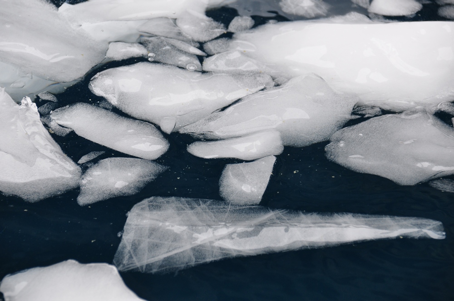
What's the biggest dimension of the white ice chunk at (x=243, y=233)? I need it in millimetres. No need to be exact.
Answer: ~580 millimeters
